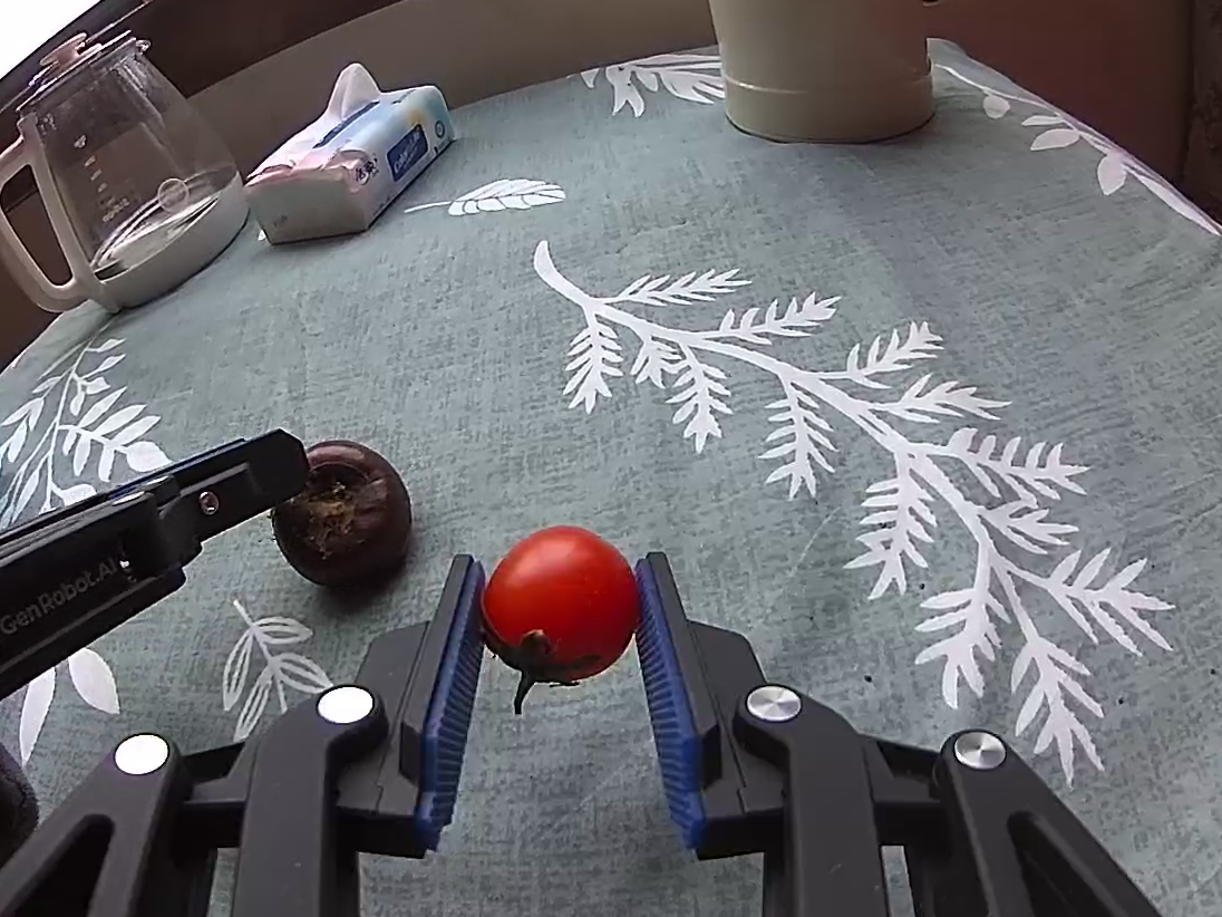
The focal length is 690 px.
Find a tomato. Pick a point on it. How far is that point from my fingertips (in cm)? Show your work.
Where the fingertips would meet: at (566, 589), depth: about 12.9 cm
Tomato: at (562, 601), depth: about 10.7 cm
Forward = object depth - fingertip depth = 10.7 - 12.9 = -2.2 cm
Right of the fingertips: about -0.1 cm
Down from the fingertips: about -0.4 cm
Total distance = sqrt(forward^2 + right^2 + down^2) = sqrt((-2.2)^2 + (-0.1)^2 + (-0.4)^2) = 2.2 cm
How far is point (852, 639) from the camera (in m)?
0.14
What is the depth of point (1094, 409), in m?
0.15
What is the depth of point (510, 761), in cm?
13.6
